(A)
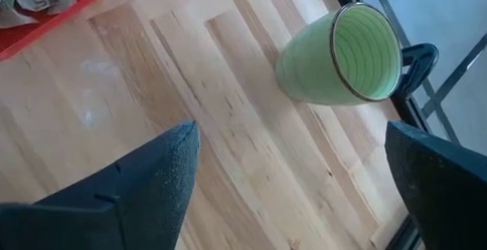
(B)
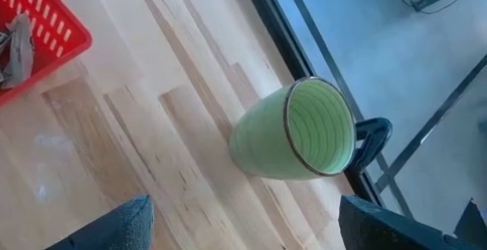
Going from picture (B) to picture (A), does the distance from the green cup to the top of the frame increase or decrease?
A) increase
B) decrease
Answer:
B
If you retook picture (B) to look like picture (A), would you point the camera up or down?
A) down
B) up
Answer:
A
